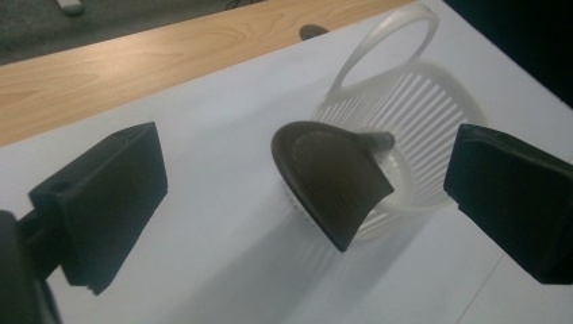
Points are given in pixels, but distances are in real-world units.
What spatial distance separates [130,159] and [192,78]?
250 millimetres

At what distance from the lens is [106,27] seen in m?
1.08

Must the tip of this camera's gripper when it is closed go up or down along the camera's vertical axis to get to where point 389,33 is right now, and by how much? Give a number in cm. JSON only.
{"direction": "up", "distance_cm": 6.3}

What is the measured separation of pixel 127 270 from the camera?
0.19 metres

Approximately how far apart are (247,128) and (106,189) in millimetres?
204

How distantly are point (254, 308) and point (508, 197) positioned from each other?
17.3cm

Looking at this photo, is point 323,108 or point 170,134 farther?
point 170,134

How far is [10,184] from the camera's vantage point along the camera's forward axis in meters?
0.20

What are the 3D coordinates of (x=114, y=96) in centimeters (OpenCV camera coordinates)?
(-15.9, -6.1, 26.9)

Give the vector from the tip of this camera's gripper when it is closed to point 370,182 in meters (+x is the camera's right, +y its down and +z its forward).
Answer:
(0.039, 0.015, 0.045)

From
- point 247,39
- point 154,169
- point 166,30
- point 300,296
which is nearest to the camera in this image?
point 154,169

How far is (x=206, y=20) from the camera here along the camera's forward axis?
1.133ft

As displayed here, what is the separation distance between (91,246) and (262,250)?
0.542 ft

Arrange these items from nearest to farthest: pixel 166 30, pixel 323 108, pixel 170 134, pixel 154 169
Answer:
pixel 154 169
pixel 323 108
pixel 170 134
pixel 166 30

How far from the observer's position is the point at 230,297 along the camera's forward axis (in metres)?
0.20

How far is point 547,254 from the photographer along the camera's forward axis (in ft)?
0.21

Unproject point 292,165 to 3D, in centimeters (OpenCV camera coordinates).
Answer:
(0.2, 0.1, 10.0)

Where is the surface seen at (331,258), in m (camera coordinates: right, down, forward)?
(0.035, 0.075, 0.227)

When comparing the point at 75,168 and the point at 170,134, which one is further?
the point at 170,134

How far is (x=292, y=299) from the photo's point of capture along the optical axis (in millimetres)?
206

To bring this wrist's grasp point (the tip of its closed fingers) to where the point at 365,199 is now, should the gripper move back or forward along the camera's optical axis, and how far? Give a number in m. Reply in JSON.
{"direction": "forward", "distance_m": 0.025}

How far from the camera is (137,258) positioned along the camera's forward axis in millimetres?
194

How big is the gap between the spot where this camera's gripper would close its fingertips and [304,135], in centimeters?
1.9

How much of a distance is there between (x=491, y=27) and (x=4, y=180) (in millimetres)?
783

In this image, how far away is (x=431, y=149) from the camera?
0.25 metres

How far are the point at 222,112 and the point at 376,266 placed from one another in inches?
7.30

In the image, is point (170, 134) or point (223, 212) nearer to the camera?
point (223, 212)
